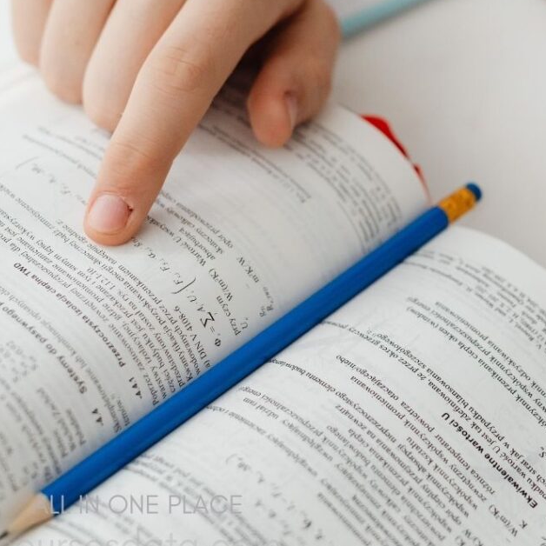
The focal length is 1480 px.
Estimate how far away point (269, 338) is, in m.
0.45
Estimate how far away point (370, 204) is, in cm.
47.8
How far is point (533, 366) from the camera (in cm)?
44.2
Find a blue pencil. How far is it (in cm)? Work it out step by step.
Position in the image: (240, 365)
Edges: (1, 536), (478, 190)
Size in the image = sqrt((478 - 1)^2 + (536 - 190)^2) = 589 px
Physical size: about 17.6 cm
Distance = focal length * physical size / size in the image = 1480 * 17.6 / 589 = 44.2 cm
